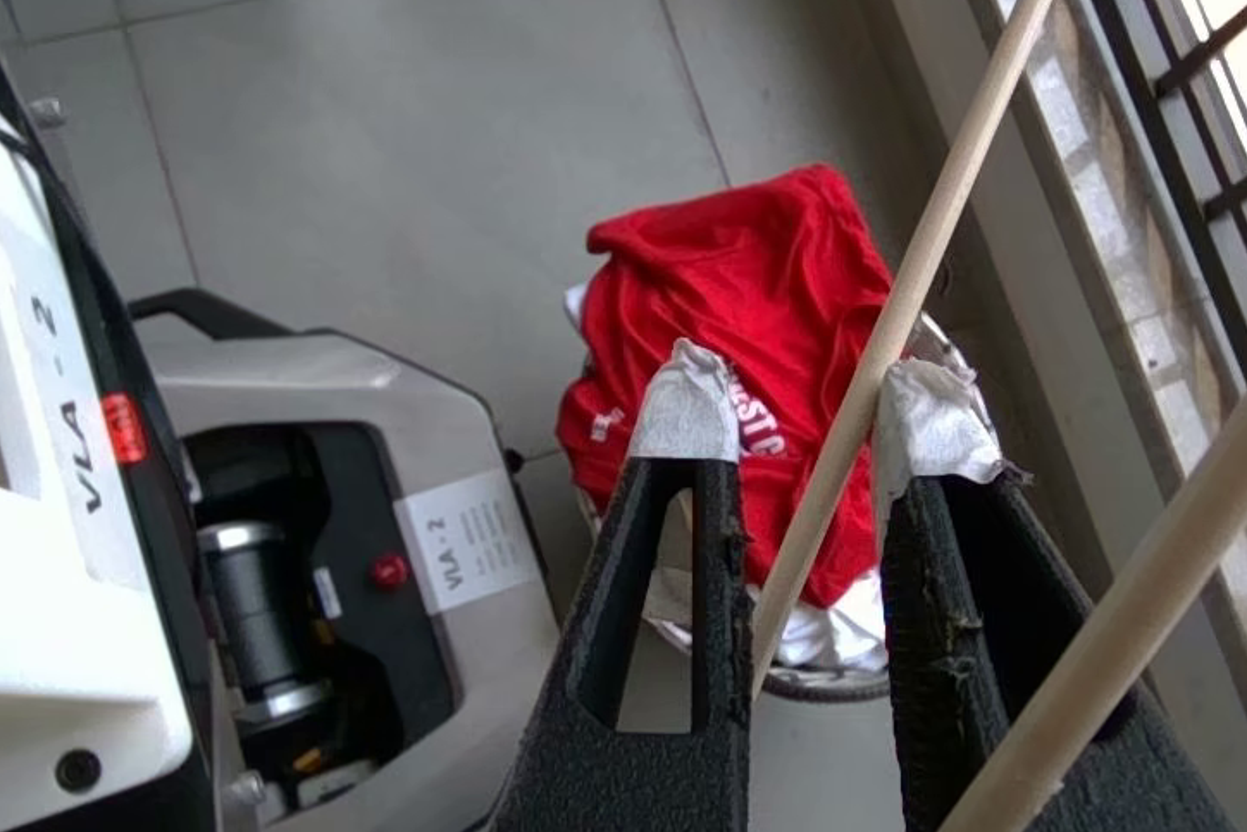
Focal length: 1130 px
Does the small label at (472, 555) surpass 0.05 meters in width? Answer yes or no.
Yes.

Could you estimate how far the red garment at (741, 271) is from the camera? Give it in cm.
93.8 centimeters.

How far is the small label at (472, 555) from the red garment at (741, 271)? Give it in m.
0.336 meters.

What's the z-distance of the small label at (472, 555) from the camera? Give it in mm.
972 millimeters.

